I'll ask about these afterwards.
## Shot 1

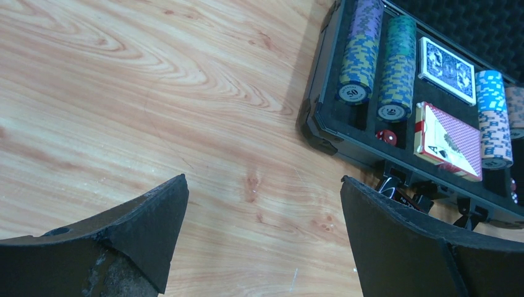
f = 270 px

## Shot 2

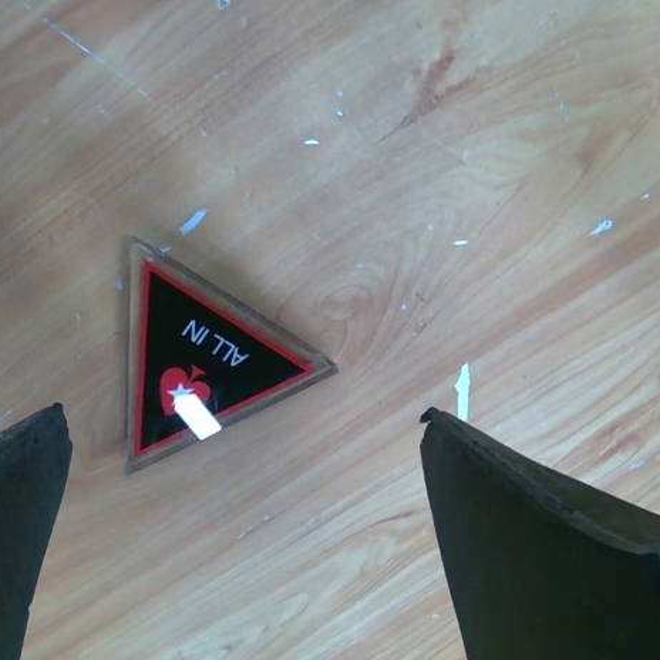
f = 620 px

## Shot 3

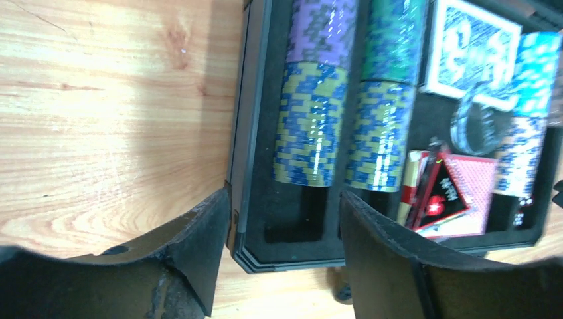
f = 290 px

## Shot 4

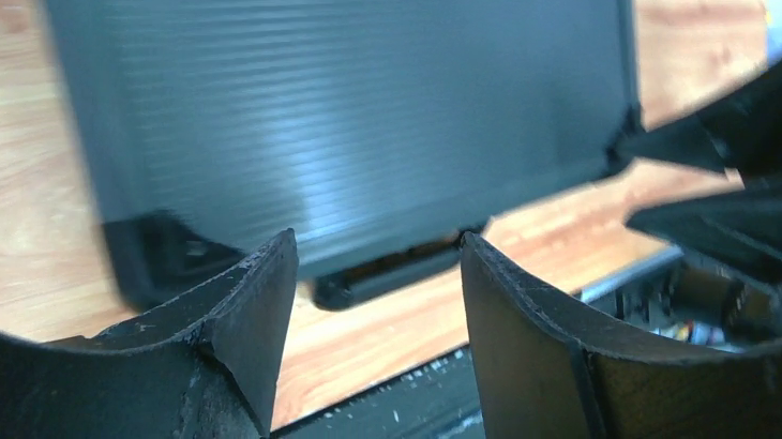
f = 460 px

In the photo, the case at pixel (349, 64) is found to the left of the gripper.
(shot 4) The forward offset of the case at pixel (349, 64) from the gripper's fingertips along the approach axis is ninety-four millimetres.
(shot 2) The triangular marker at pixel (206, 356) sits thirty-two millimetres from the gripper's fingertips.
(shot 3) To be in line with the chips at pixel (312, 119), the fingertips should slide fifteen millimetres right.
